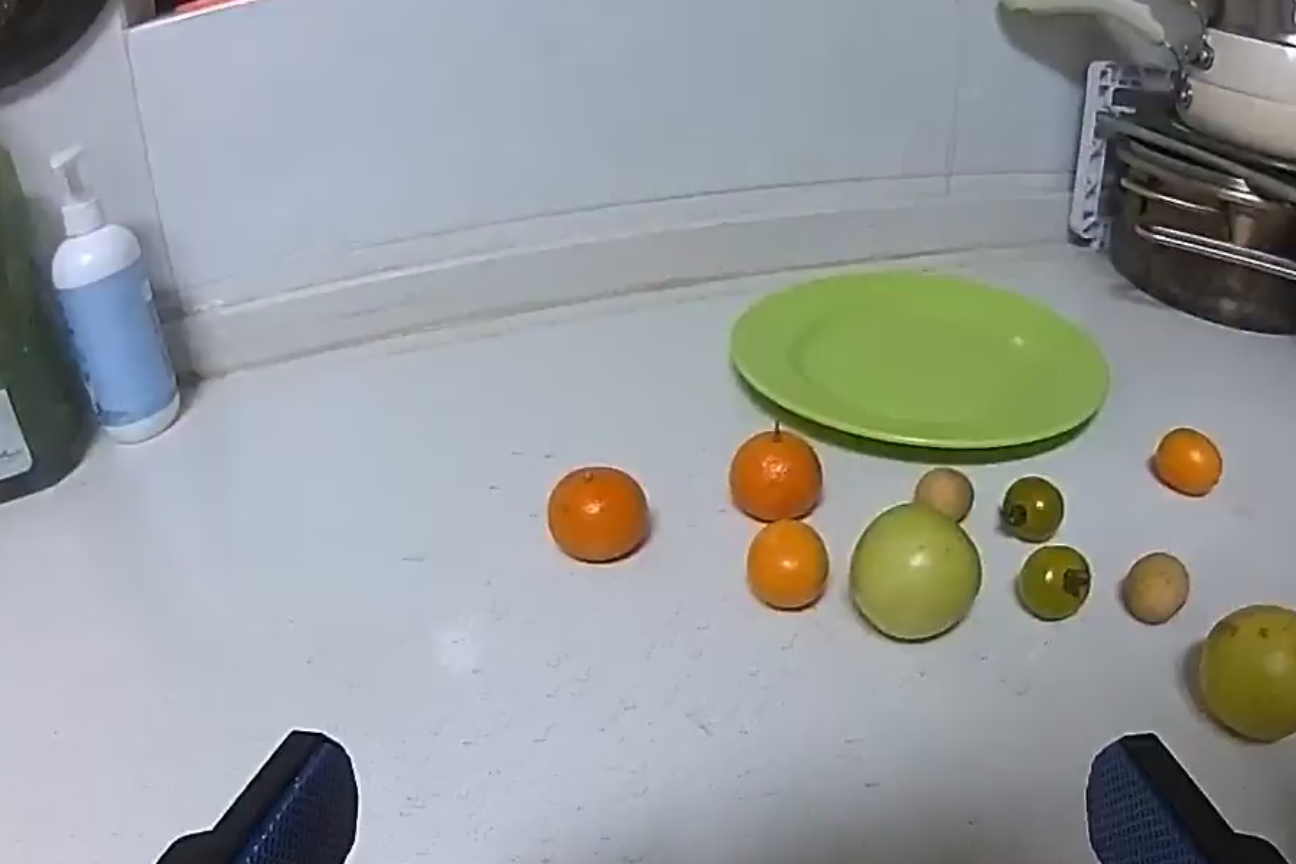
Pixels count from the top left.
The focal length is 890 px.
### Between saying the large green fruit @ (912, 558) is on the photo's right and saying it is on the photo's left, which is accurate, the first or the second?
the first

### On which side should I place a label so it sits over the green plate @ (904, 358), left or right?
right

